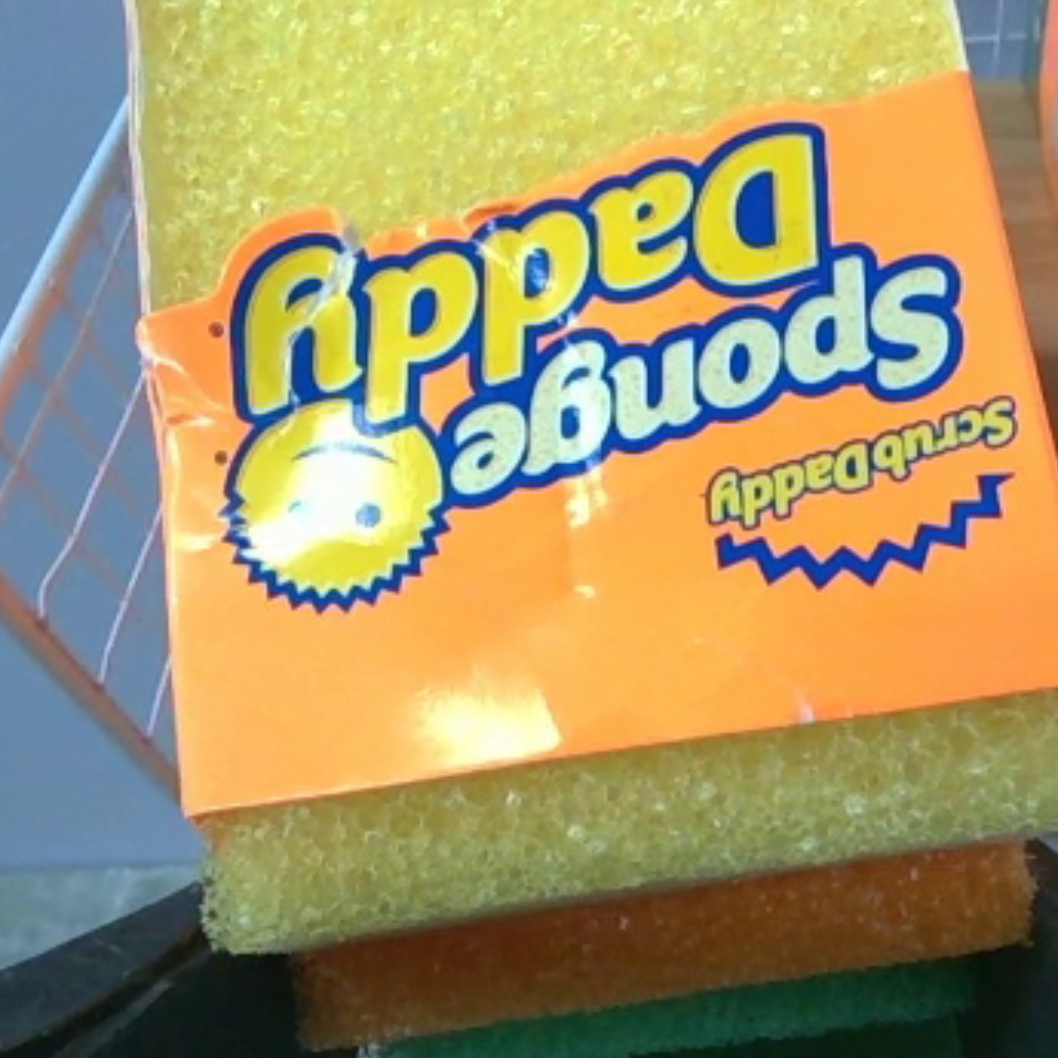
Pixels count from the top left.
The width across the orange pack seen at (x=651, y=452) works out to 48mm.
